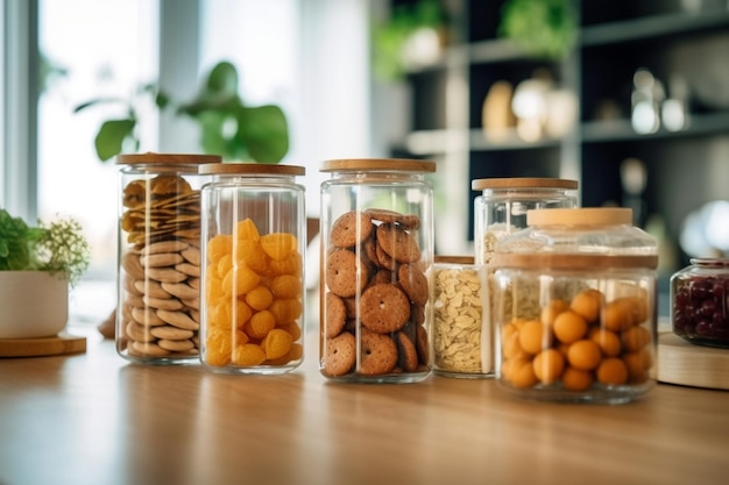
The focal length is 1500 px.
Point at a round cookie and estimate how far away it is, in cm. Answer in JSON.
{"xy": [395, 218], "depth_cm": 133.9}
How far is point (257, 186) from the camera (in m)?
1.427
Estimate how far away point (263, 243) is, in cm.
140.1
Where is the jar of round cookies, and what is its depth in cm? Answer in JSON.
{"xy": [375, 270], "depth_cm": 133.3}
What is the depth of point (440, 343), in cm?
139.1
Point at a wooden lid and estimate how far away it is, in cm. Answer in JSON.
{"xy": [377, 164], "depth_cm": 134.8}
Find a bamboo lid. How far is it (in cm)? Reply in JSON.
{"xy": [523, 183], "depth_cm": 141.7}
